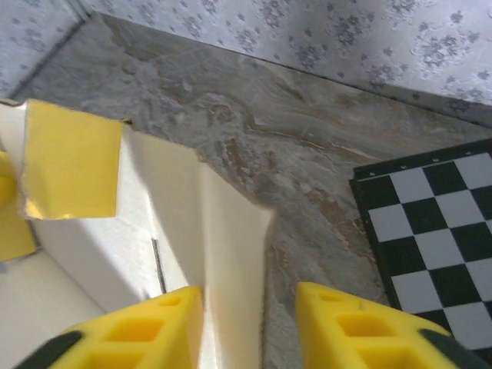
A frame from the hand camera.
the yellow cardboard at [18, 244] left-right relation to gripper ... Left
